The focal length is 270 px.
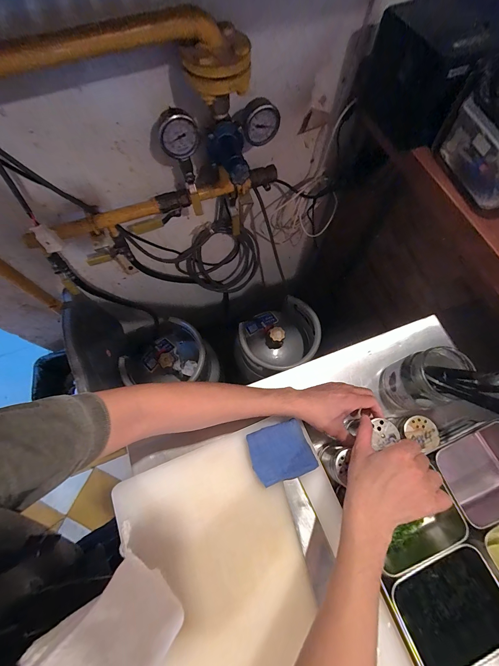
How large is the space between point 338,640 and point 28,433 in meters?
0.312

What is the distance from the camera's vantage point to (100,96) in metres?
0.422

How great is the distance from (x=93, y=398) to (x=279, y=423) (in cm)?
25.5

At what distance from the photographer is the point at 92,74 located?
0.371 m

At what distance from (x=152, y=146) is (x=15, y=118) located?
0.192m

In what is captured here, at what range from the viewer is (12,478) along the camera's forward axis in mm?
207

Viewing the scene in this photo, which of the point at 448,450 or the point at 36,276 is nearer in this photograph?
the point at 448,450

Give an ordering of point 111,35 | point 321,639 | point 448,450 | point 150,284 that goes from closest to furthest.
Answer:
point 321,639, point 111,35, point 448,450, point 150,284

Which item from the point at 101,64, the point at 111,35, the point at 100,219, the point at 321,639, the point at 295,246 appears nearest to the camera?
the point at 321,639

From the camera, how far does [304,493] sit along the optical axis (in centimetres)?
39.1

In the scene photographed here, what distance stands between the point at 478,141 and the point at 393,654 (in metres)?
0.706

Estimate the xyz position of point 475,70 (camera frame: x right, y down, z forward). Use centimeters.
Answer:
(30.6, -35.4, 36.6)

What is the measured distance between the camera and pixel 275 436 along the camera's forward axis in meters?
0.395

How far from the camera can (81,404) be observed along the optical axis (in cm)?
26.7

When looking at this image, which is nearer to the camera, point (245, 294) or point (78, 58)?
point (78, 58)

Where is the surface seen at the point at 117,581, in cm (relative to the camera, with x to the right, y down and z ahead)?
(-11.6, 21.7, 23.7)

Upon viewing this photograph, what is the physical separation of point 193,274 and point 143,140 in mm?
413

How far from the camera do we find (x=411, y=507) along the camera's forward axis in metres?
0.290

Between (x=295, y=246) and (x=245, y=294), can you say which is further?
(x=245, y=294)

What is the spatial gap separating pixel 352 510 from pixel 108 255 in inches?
24.01

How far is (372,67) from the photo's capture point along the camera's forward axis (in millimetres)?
469

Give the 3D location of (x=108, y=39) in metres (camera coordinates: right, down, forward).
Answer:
(-0.162, -0.337, 0.311)

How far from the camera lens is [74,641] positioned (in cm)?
17.6
